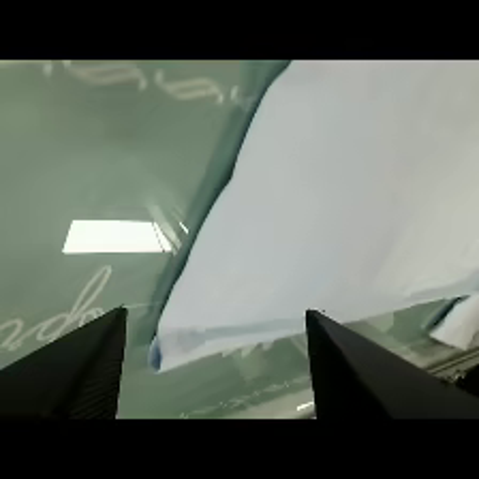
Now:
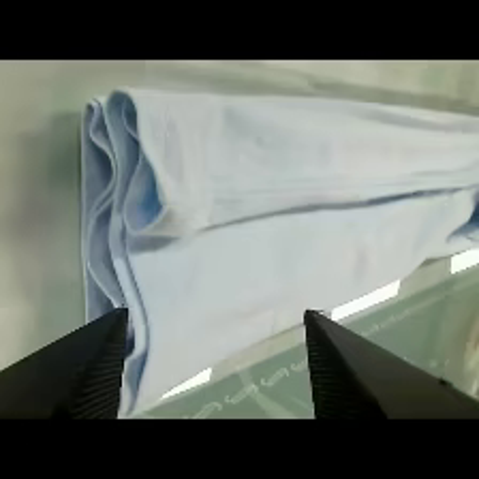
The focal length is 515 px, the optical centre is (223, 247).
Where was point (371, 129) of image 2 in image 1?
out of view
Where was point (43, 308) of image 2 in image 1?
out of view
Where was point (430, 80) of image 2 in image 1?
out of view
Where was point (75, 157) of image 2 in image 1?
out of view
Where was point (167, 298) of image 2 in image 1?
out of view
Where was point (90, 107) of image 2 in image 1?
out of view
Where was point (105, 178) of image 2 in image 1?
out of view
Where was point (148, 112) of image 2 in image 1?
out of view
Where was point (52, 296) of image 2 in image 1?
out of view
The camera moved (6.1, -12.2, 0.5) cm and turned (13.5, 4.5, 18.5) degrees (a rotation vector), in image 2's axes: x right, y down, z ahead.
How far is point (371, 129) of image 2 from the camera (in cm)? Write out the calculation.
Same point in image 1: out of view, so can't triangulate
Depth ≈ 35.7 cm
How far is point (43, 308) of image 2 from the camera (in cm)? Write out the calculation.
Same point in image 1: out of view, so can't triangulate
Depth ≈ 20.1 cm
